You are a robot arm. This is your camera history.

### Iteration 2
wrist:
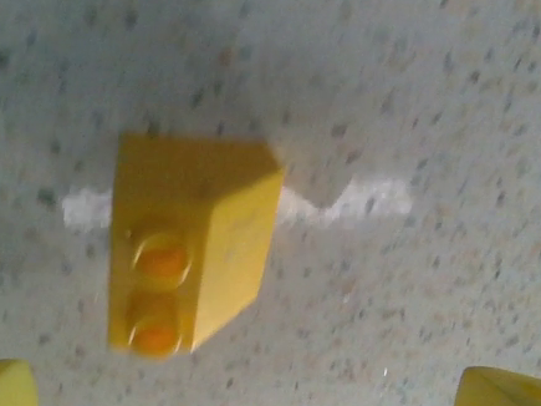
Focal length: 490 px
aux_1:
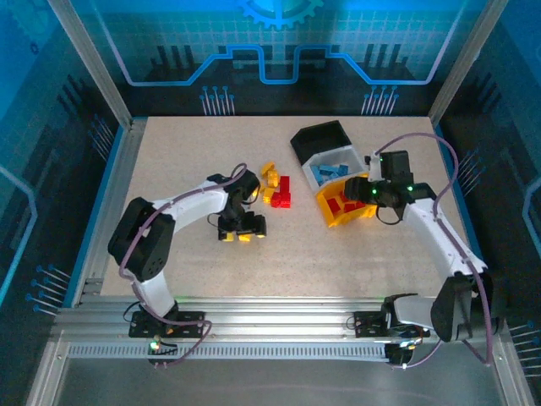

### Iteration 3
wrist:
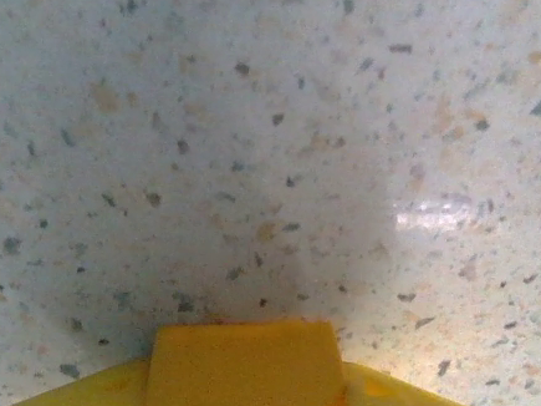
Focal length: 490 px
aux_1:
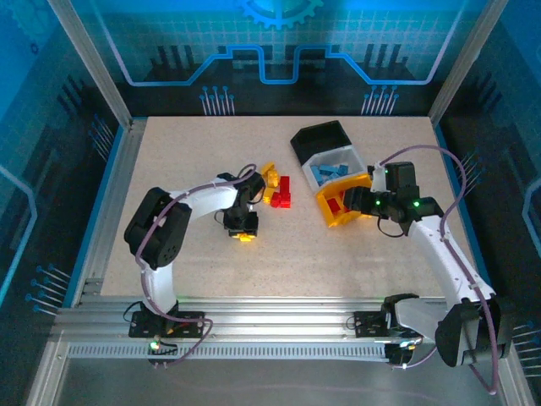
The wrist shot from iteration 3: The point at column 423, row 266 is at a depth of 9 cm.
